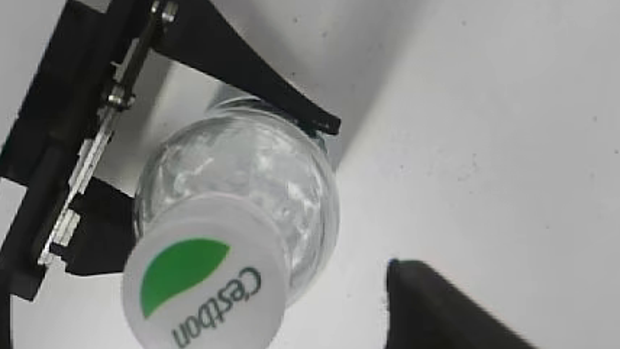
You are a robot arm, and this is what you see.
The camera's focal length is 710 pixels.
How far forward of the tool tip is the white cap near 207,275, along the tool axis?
Measured along the approach axis, the fingertips are short of the white cap near 207,275 by 0.9cm.
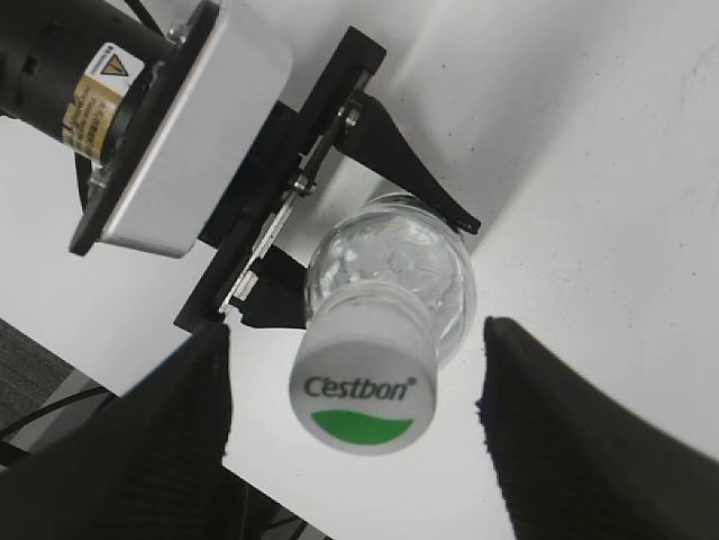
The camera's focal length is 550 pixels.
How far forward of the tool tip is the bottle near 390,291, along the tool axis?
Measured along the approach axis, the fingertips are short of the bottle near 390,291 by 1.6cm.
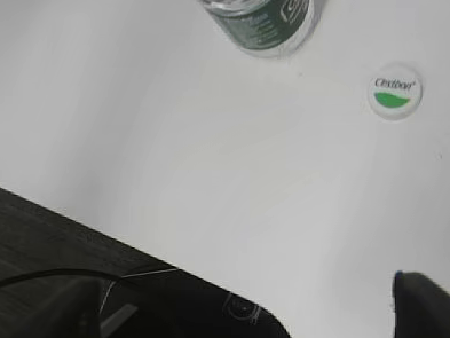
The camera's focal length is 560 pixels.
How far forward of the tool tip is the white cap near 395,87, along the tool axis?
Measured along the approach axis, the fingertips are short of the white cap near 395,87 by 23.8cm.
